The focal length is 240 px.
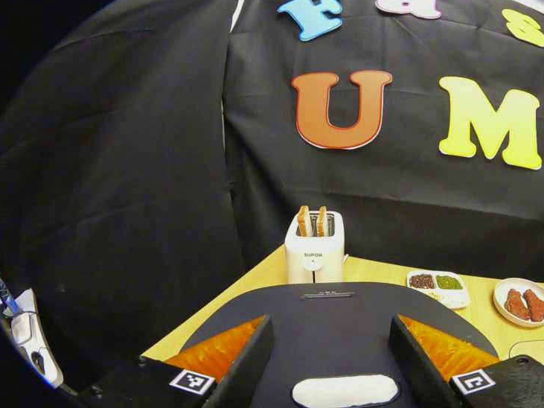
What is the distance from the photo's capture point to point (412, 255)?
0.629 metres

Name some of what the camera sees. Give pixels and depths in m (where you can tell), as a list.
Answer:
- round plate (525, 303): 0.258 m
- white boxy toaster (315, 255): 0.413 m
- divided dish (437, 286): 0.427 m
- wooden table (385, 272): 0.550 m
- rice cooker (326, 327)

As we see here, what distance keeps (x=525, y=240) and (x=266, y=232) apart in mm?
915

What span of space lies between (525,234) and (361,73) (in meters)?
0.772

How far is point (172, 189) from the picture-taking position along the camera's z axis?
2.431 ft

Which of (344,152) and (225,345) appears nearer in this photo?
(225,345)

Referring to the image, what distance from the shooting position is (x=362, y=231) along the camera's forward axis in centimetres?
69.5

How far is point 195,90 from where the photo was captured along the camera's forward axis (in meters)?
0.710

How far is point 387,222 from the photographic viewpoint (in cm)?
65.0

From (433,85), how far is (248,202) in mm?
762

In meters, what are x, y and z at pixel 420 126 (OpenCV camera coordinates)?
(0.395, -0.266, 0.541)

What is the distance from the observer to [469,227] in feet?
1.679

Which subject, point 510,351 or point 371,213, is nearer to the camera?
point 510,351

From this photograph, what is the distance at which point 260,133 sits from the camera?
2.528 ft

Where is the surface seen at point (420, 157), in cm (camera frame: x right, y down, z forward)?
(40.6, -16.2, 56.0)

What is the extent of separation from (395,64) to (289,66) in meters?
0.345

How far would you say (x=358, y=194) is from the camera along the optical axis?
0.675 metres
